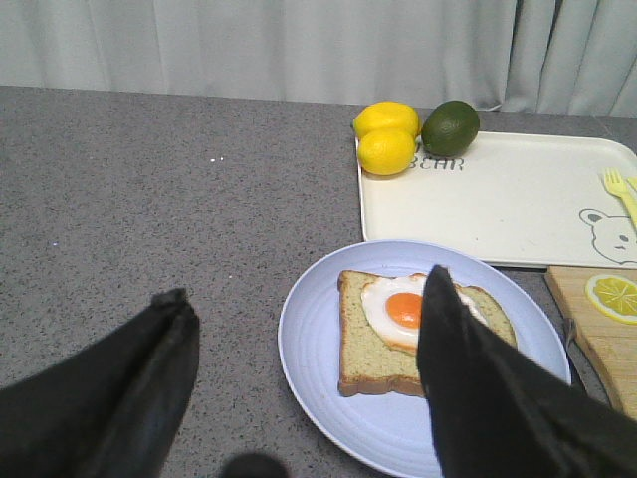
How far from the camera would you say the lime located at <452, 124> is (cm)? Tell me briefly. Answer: I'd say 61.6 cm.
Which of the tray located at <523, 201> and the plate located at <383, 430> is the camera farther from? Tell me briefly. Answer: The tray is deeper.
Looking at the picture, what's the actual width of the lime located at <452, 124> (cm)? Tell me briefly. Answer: Just about 6.2 cm.
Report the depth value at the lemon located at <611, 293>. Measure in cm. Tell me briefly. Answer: Looks like 44.7 cm.
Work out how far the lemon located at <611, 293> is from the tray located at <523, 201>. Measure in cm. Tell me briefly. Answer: I get 16.3 cm.
